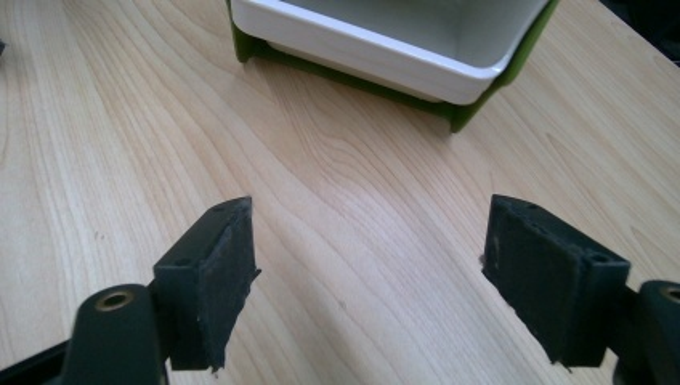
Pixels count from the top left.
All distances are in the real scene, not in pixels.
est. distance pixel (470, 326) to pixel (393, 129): 121 millimetres
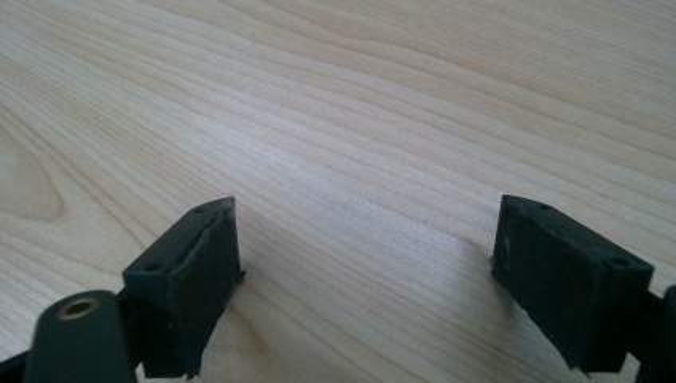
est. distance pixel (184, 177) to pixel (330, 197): 54 millimetres
